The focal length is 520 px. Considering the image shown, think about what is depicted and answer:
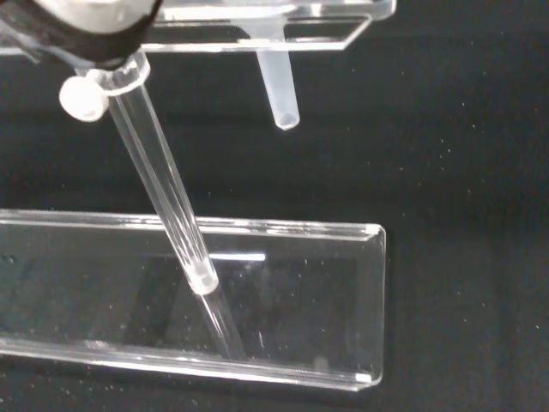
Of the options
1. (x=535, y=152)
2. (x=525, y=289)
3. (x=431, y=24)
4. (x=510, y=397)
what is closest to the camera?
(x=510, y=397)

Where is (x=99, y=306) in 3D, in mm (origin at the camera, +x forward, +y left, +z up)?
(296, 99, -56)

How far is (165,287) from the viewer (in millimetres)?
299

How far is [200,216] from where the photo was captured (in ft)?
1.093

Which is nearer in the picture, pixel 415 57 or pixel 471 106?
pixel 471 106

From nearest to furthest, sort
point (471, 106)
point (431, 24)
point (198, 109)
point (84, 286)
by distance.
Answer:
point (84, 286) < point (471, 106) < point (198, 109) < point (431, 24)

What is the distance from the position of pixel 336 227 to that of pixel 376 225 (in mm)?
23

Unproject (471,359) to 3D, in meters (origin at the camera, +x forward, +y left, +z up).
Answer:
(0.252, -0.093, -0.073)

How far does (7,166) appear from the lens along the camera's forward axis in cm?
39.1

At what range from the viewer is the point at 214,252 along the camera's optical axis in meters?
0.311

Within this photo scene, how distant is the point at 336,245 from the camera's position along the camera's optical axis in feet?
0.998

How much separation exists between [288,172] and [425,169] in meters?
0.089

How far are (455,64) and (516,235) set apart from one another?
16.9cm

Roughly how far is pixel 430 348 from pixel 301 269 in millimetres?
80

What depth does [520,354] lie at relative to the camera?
9.85 inches

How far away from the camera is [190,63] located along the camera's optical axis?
45.4cm

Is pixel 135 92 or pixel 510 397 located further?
pixel 510 397

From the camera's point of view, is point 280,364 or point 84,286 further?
point 84,286

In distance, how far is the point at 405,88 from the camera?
39.6 centimetres

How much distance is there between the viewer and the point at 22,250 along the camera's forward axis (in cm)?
33.2

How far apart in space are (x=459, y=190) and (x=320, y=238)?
92mm

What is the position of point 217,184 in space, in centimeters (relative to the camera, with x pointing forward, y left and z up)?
(35.1, 4.0, 1.5)

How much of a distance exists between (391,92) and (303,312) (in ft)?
0.651
